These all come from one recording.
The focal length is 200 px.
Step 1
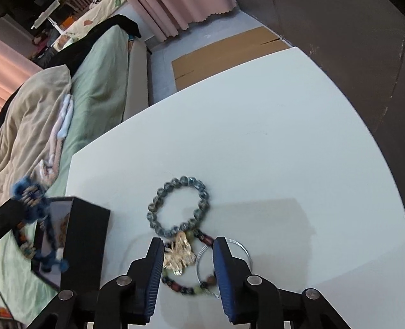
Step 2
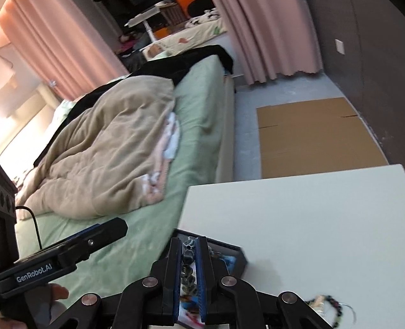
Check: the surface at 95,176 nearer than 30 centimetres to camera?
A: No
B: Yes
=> A
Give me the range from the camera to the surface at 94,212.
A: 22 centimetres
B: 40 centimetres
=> B
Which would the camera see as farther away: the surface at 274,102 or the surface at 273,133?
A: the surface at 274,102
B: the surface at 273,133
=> A
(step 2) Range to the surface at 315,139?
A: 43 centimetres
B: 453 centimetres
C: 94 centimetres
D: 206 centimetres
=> C
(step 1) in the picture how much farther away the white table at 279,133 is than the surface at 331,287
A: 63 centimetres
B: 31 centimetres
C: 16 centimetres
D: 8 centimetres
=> D
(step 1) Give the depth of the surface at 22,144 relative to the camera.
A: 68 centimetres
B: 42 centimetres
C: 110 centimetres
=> B
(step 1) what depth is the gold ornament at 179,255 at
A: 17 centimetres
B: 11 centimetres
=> A
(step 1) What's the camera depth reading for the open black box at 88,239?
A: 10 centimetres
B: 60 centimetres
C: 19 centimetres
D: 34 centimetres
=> C
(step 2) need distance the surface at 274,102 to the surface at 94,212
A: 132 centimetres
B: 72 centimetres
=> A
